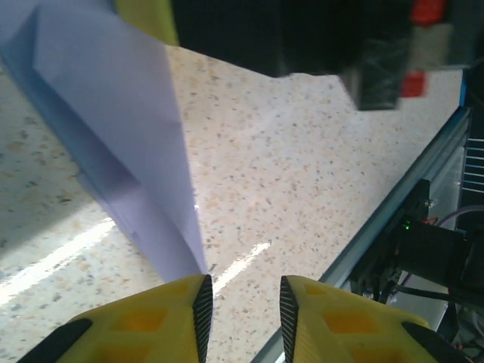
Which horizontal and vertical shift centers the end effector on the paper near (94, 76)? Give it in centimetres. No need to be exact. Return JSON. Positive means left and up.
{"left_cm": 6, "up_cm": 6}
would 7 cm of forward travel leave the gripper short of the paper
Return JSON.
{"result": false}
